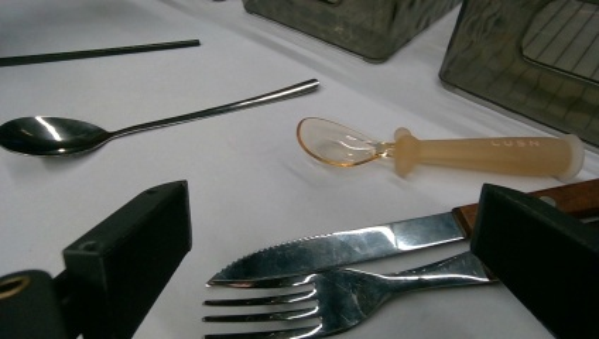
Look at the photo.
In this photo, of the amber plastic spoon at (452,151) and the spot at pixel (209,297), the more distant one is the amber plastic spoon at (452,151).
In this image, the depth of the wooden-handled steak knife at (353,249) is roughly 5.0 in.
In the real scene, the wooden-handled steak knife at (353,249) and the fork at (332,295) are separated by 0.8 in, point to point.
